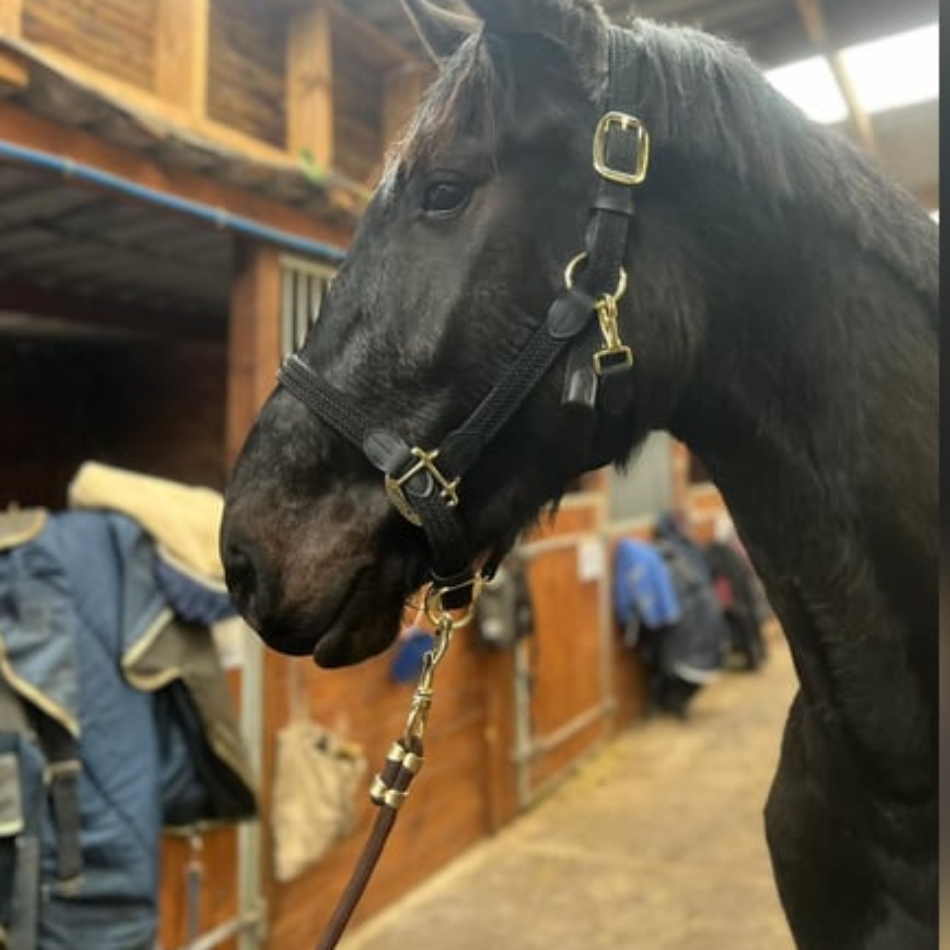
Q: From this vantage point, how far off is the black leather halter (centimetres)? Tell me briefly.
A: 94 cm or so.
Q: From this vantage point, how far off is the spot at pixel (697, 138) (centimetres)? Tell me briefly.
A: 95 cm or so.
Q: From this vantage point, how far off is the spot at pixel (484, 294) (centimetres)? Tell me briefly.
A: 95 cm or so.
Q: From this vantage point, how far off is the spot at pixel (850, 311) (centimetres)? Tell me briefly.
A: 93 cm or so.
